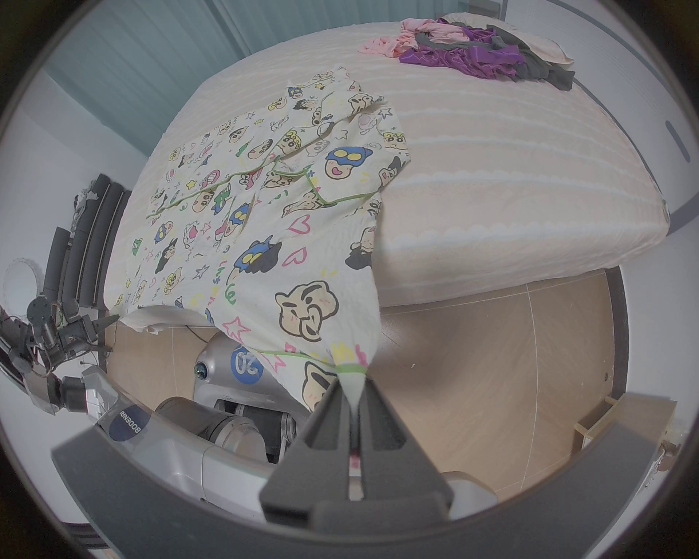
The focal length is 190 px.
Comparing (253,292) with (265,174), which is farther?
(265,174)

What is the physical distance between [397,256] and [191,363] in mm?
1031

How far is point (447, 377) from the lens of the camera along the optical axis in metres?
0.51

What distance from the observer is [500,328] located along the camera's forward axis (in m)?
0.51

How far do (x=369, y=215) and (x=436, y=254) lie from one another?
0.10 metres

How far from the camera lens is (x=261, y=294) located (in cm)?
12.4

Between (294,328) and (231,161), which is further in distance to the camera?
(231,161)

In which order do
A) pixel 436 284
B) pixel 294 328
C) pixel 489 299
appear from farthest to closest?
pixel 489 299, pixel 436 284, pixel 294 328

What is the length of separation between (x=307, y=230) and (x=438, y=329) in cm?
54.3

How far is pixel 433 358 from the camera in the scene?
527 millimetres

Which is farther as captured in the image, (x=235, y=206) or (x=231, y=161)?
(x=231, y=161)

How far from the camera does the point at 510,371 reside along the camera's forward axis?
46.7 cm

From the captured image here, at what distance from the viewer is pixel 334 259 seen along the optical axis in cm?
12.6

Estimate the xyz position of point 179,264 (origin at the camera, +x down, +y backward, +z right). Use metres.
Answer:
(-0.022, -0.210, -0.241)

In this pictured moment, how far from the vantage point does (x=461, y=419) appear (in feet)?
1.52

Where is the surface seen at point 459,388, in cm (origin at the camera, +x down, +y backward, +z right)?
(34.5, -49.1, 35.1)

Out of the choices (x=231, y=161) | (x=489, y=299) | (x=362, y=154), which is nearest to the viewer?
(x=362, y=154)

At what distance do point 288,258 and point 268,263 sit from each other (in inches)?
0.71

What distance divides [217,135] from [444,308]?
79.2cm

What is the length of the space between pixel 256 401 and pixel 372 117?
59.8cm

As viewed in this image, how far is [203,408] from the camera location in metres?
0.24

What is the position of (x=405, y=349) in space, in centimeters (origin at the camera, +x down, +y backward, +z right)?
(21.7, -54.9, 17.3)

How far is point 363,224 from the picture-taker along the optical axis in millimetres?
143
